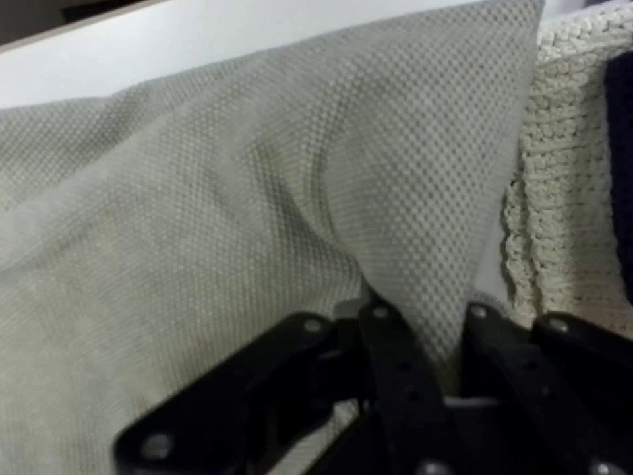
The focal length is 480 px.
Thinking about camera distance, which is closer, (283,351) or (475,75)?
(283,351)

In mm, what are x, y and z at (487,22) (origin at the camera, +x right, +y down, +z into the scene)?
(47, -59, 134)

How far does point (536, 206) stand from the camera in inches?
10.36

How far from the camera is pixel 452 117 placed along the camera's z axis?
0.128 m

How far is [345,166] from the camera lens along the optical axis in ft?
0.471

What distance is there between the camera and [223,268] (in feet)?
0.604

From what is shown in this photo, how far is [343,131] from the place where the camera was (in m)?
0.144

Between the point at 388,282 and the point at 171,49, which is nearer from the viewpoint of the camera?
the point at 388,282

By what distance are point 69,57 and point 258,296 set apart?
0.427 feet

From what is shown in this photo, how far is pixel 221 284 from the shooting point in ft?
0.609

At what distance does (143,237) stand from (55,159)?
5.1 centimetres

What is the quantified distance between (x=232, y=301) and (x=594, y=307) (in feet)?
0.672

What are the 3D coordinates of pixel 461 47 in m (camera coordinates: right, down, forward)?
(0.039, -0.051, 0.131)

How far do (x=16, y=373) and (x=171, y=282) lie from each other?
0.087 meters

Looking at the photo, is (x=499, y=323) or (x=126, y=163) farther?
(x=126, y=163)

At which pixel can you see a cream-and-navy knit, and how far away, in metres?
(574, 172), 0.250 metres

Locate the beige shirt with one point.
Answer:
[137,278]

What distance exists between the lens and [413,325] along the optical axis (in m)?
0.131

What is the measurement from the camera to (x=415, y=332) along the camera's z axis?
131 mm

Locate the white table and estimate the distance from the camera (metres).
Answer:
(51,72), 0.203 metres
